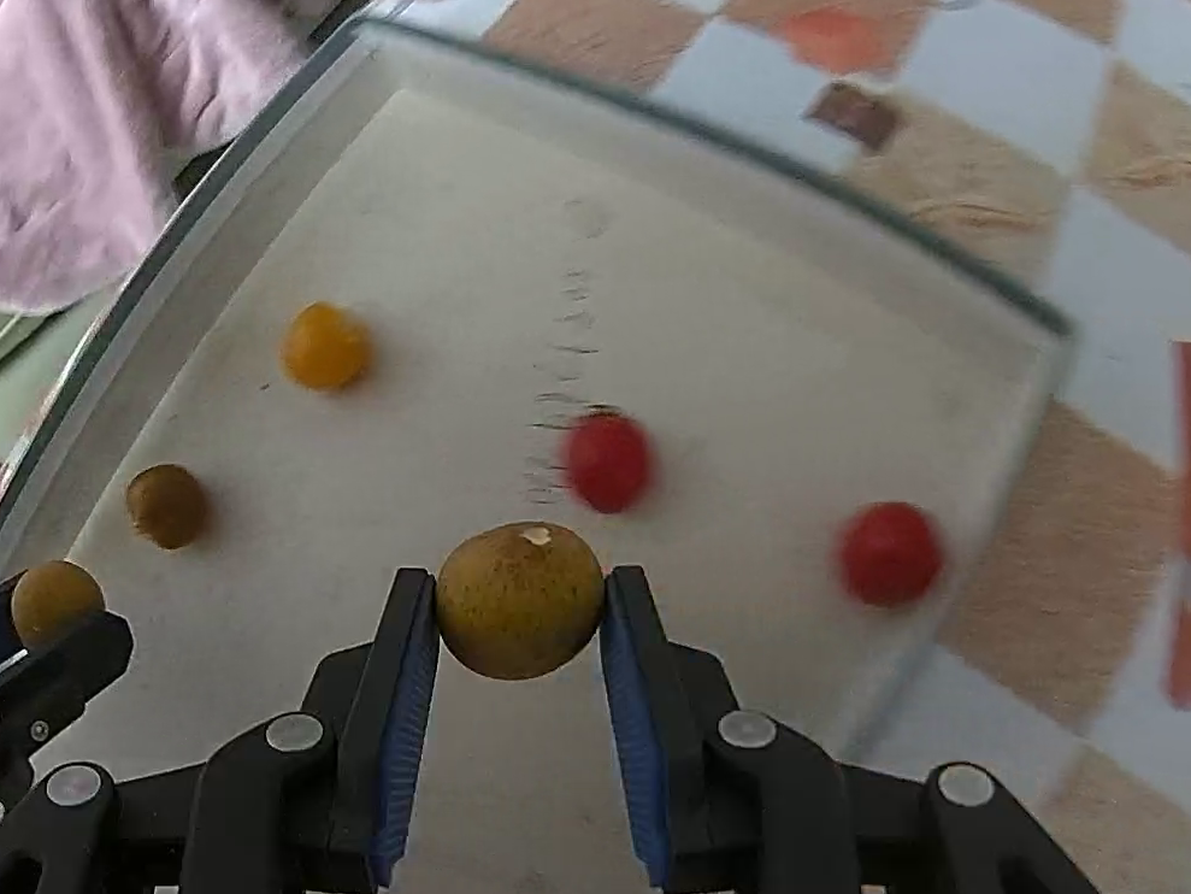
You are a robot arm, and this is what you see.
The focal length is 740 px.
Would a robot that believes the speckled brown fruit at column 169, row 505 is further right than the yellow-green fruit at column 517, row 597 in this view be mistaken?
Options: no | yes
yes
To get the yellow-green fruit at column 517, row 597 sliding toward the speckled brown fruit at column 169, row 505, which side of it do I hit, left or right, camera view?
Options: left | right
right
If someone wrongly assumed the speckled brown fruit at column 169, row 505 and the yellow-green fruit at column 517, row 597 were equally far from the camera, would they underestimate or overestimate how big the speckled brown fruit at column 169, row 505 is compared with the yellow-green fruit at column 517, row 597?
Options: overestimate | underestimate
underestimate
